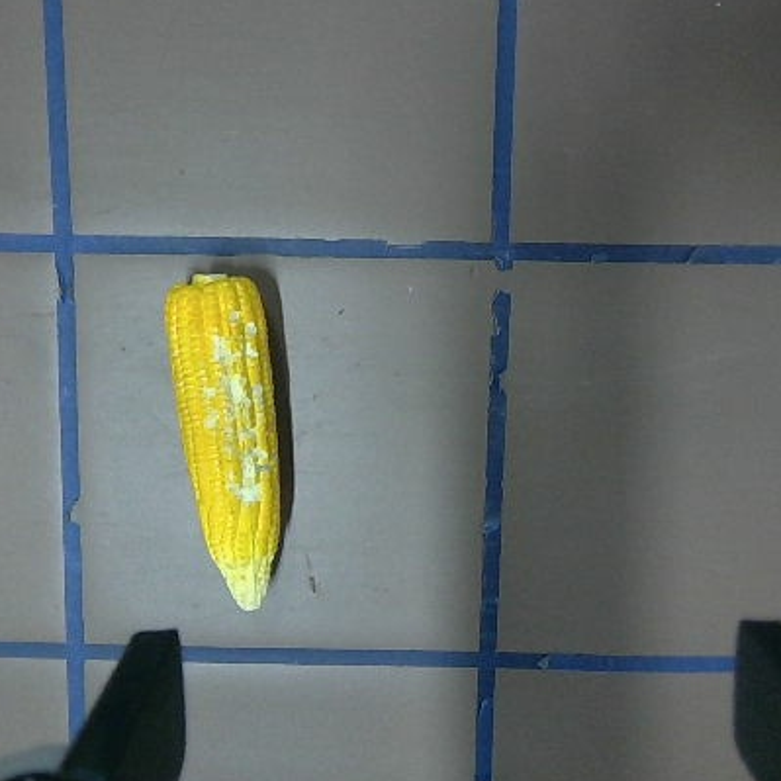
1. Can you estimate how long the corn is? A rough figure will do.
7 inches
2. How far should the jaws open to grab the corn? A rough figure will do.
2 inches
